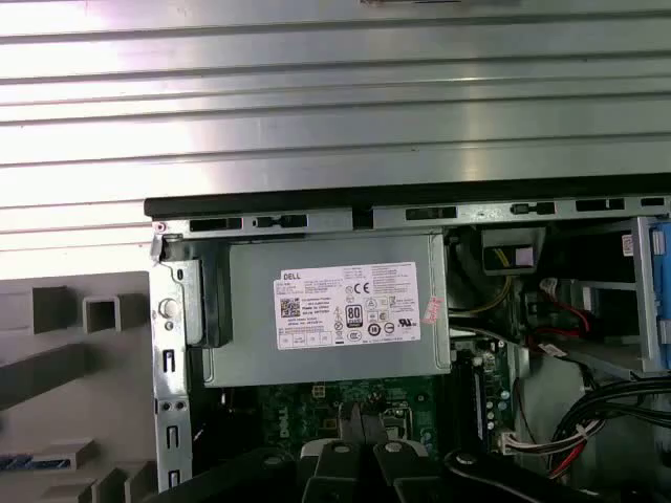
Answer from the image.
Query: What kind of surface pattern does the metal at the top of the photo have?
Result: Long parallel horizontal ridges
Query: Checking: how far is the spot at pixel (478, 432) from my camera right now? (Unit: centimeters) Roughly is fine.
Result: 35
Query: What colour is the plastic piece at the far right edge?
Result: Blue
Query: Determine whether the spot at pixel (275, 225) or the green motherboard near (316, 402) is closer to the camera.
Result: spot at pixel (275, 225)
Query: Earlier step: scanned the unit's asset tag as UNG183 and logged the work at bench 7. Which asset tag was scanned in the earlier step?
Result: The asset tag scanned was UNG183.
Query: Would you say the spot at pixel (615, 339) or the spot at pixel (310, 80) is farther from the camera?
Result: spot at pixel (310, 80)
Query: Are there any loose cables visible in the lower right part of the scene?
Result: Yes, there are
